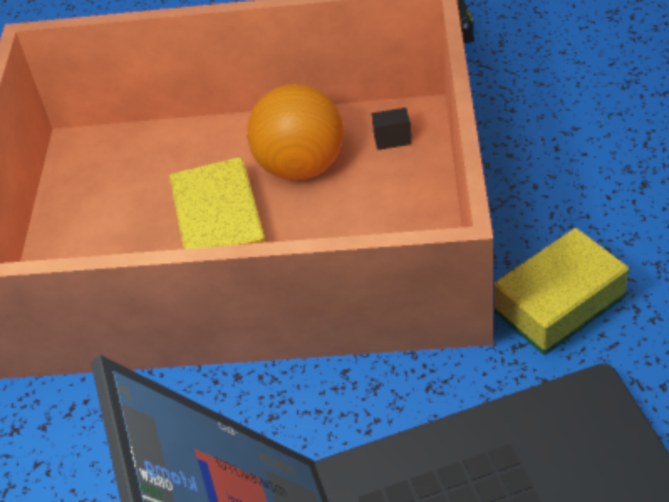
**Question:** dist the point at (x=416, y=111) to the sponge near (x=560, y=291)? [mm] No need to be exact. Digits only.
**Answer:** 268

**Question:** How far is the block near (x=391, y=128) to the point at (x=616, y=276)? [mm] No need to be exact. Digits only.
**Answer:** 249

**Question:** Distance, the point at (x=569, y=123) to the point at (x=148, y=455)? [mm] No need to be exact. Digits only.
**Answer:** 546

**Question:** Given the point at (x=616, y=276) and the point at (x=416, y=111), return the one farther from the camera.
**Answer:** point at (x=416, y=111)

**Question:** What is the true 3D distance from the point at (x=52, y=172) to the point at (x=129, y=47)? [mm] No need to be exact. Digits only.
**Answer:** 137

**Question:** What distance is the block near (x=391, y=128) from the camera at? [mm] No need to be exact. Digits only.
**Answer:** 983

**Question:** Can you tell how far the sponge near (x=560, y=291) is from the camera? [mm] No need to be exact. Digits only.
**Answer:** 833

**Question:** I'd like the distance from the camera to the point at (x=148, y=455). [mm] No need to be exact. Digits only.
**Answer:** 614

